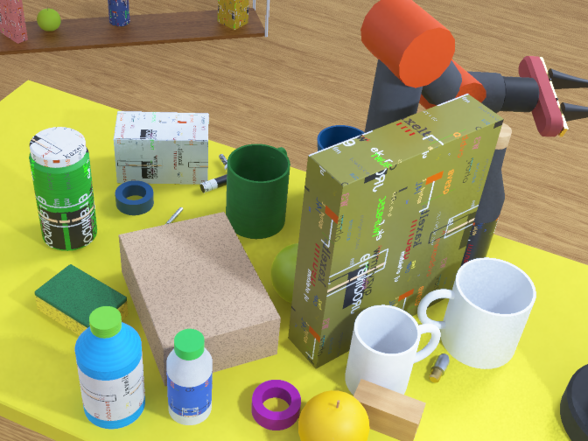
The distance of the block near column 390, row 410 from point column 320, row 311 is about 0.127 m.
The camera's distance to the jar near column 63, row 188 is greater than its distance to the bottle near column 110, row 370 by 0.177 m.
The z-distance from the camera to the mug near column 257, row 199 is 1.065 m.
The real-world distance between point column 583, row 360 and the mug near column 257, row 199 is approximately 0.443 m.
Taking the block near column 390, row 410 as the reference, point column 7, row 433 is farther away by 0.722 m.
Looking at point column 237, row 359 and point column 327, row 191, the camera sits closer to point column 327, row 191.
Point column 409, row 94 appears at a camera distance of 0.909 m.
